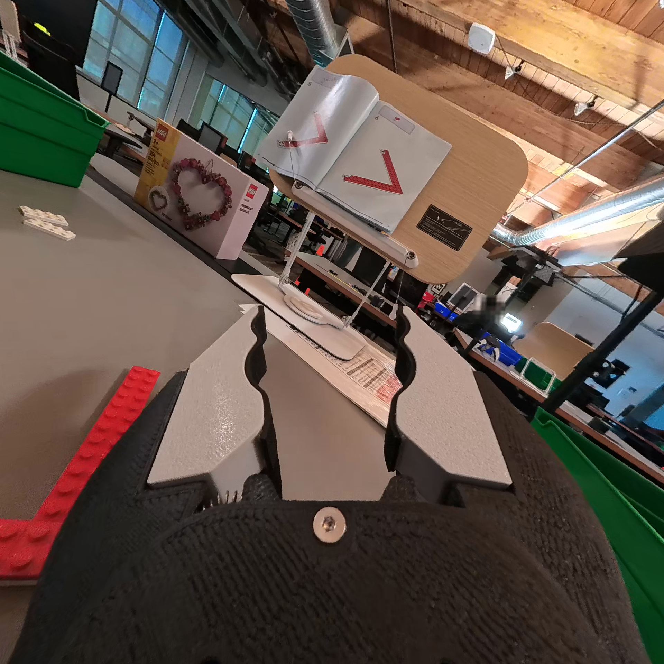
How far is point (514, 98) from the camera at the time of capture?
3.49 meters

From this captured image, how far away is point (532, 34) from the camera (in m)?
2.43

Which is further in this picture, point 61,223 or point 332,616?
point 61,223

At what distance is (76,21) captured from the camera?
3.56 m

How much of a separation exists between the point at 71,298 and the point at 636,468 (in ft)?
7.89

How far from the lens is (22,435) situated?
4.88 inches

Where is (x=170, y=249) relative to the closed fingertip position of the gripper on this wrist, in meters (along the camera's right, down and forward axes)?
(-0.227, -0.103, 0.240)

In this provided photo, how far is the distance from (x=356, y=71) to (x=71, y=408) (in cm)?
53.0

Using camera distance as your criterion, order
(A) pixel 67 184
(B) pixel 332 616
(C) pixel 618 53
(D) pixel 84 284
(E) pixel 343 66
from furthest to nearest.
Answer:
(C) pixel 618 53, (E) pixel 343 66, (A) pixel 67 184, (D) pixel 84 284, (B) pixel 332 616

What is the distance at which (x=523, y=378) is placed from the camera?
158.1cm

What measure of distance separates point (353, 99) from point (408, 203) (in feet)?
0.54

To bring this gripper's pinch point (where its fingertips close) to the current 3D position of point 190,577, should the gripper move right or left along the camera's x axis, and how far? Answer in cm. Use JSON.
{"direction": "left", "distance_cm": 2.2}

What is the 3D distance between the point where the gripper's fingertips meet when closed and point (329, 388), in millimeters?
170

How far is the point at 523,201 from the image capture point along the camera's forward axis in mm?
4918

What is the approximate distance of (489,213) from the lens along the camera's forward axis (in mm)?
387

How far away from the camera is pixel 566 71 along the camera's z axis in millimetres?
2458

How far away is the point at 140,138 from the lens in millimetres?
2896

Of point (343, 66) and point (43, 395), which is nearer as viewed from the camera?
point (43, 395)

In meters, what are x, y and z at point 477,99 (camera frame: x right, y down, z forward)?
(1.883, -3.022, 3.615)

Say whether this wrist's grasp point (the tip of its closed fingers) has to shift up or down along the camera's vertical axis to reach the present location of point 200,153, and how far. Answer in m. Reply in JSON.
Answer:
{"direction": "up", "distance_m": 0.266}

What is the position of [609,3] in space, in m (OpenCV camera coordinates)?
(2.167, -2.569, 2.178)

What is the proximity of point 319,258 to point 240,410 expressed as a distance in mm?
2242

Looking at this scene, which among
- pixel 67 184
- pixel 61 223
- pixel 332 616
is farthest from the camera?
pixel 67 184

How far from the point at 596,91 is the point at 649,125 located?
1004mm

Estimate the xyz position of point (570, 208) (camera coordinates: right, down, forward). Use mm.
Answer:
(3901, -2020, 4565)

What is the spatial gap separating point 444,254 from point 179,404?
1.293ft

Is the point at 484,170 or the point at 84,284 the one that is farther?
the point at 484,170
